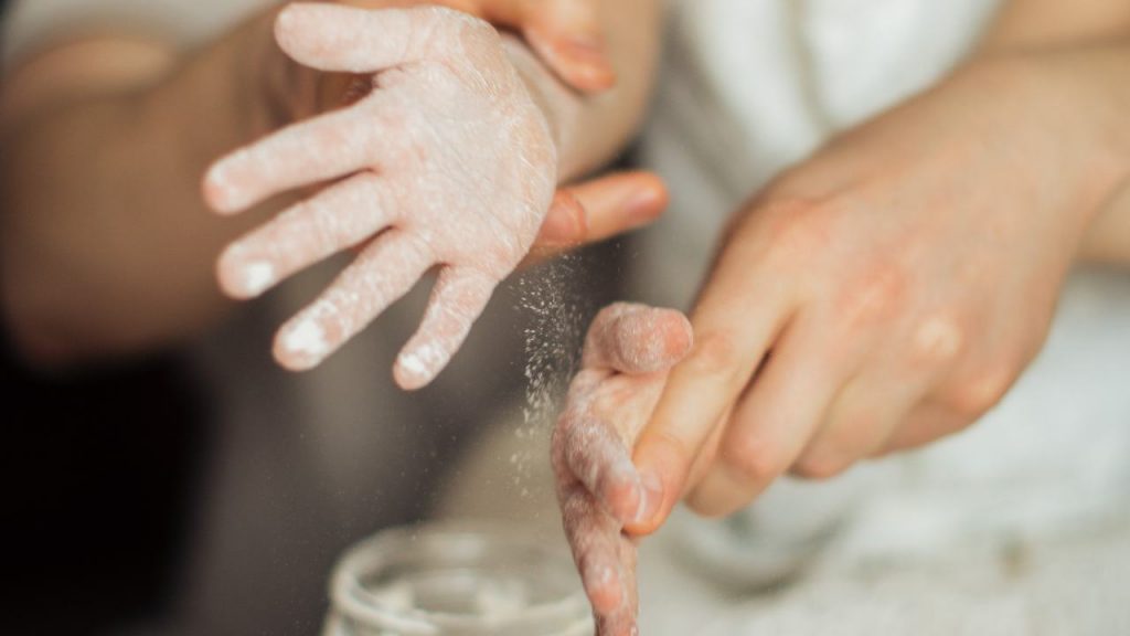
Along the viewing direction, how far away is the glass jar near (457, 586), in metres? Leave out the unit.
0.548
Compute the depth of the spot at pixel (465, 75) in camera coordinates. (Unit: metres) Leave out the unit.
0.459
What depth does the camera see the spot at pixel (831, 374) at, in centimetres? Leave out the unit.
57.7
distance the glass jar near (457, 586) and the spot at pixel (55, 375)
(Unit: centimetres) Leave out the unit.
22.5
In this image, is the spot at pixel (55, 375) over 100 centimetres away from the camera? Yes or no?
no
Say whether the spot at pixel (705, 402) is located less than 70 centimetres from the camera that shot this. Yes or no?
yes
